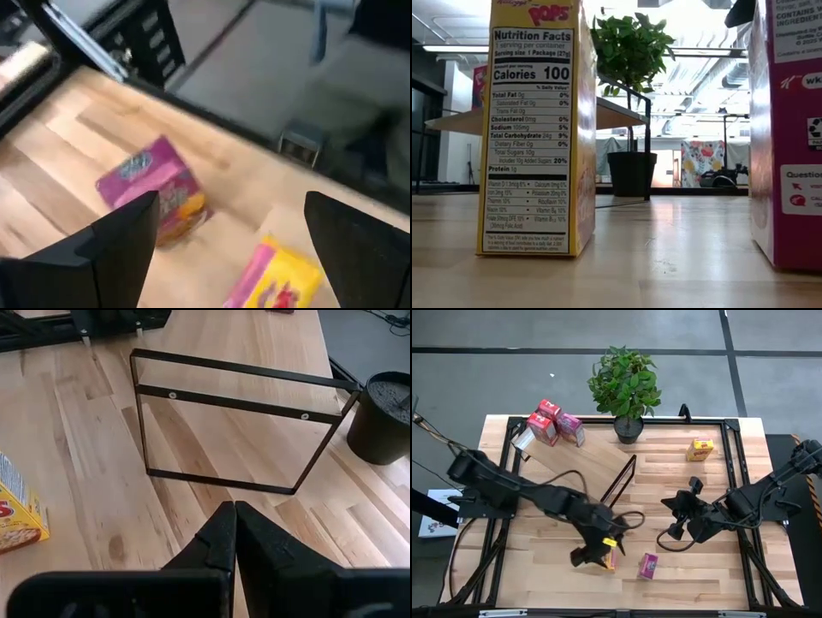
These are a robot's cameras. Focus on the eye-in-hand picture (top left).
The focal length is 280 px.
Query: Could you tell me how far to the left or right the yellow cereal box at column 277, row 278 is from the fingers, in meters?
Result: Around 0.031 m to the right.
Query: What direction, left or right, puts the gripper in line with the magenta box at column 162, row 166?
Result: My answer: left.
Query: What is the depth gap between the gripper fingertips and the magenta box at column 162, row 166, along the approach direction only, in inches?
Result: I'd say 4.3 in.
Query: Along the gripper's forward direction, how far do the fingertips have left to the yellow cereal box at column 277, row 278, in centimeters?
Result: Looks like 3.8 cm.
